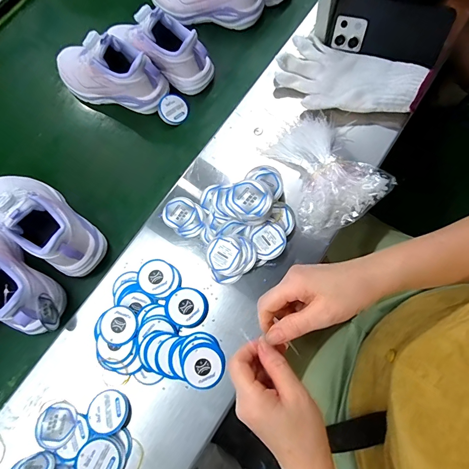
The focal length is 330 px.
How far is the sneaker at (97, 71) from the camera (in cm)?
53.9
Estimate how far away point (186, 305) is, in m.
0.423
